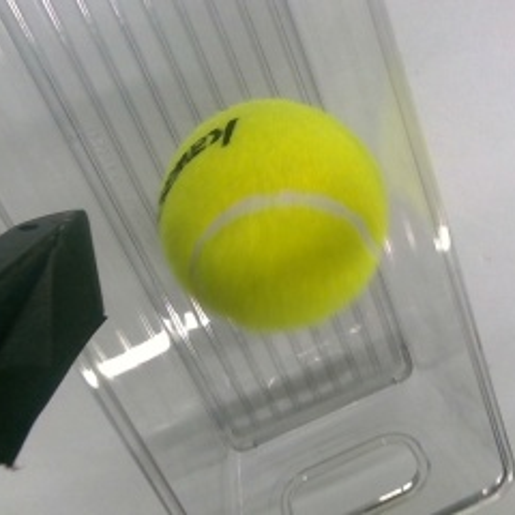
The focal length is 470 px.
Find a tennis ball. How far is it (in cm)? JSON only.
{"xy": [273, 198], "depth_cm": 11.8}
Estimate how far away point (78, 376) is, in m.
0.190
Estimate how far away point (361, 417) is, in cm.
22.1
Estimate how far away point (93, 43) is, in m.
0.159
